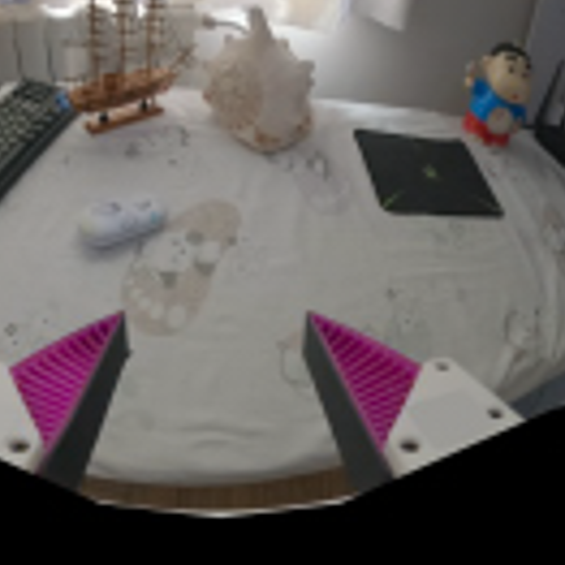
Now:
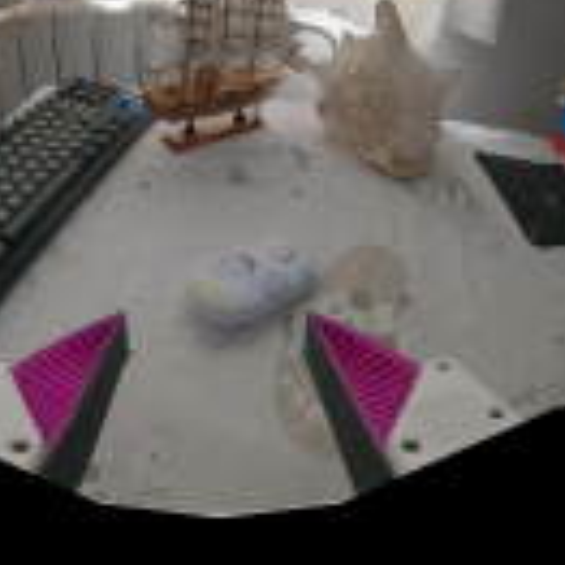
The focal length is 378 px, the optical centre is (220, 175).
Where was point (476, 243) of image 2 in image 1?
[317, 204]
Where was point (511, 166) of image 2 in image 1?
[390, 140]
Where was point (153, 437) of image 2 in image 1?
[46, 309]
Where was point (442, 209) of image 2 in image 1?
[295, 175]
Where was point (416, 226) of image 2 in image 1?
[262, 188]
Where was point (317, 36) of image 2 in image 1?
[230, 29]
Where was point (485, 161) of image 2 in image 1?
[361, 137]
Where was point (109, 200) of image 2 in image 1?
[42, 170]
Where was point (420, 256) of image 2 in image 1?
[256, 210]
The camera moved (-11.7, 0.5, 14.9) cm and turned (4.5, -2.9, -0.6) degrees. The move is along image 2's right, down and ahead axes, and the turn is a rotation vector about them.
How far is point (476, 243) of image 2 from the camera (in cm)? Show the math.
In image 1: (317, 204)
Lens distortion: too large to triangulate
Depth ≈ 32.4 cm
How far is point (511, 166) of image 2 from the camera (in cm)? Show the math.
In image 1: (390, 140)
Lens distortion: too large to triangulate
Depth ≈ 45.9 cm
